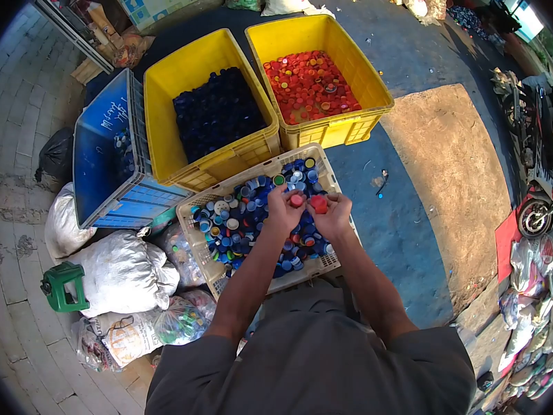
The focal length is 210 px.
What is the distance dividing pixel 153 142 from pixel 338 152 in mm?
1137

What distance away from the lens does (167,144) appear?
0.710 m

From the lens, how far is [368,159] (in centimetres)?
136.8

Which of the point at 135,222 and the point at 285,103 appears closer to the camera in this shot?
the point at 135,222

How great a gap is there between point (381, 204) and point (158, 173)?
1.347 m

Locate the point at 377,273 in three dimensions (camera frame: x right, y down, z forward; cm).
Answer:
(20.1, 13.2, 37.5)

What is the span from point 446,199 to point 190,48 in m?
1.919

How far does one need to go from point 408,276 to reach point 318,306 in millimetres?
1180

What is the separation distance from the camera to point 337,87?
89.0cm

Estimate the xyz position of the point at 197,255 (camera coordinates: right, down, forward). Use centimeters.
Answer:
(-24.6, 14.8, 61.3)

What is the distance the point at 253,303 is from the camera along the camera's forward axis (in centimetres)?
38.2

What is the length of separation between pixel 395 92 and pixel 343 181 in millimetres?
1007

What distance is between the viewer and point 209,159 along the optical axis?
0.572 m

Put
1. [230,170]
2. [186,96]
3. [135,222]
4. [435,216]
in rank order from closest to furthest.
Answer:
[230,170] → [135,222] → [186,96] → [435,216]

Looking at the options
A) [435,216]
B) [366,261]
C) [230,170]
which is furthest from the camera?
[435,216]

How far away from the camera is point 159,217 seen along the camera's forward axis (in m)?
1.251

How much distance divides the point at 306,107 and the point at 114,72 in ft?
7.921

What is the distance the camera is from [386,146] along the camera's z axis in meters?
1.372

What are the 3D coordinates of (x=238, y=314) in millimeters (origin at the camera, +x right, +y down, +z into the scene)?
(-71, 197, 352)

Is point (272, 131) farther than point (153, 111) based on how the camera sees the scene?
No

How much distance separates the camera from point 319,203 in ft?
1.752

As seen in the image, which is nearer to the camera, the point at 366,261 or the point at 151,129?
the point at 366,261

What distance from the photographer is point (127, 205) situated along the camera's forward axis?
65.3cm
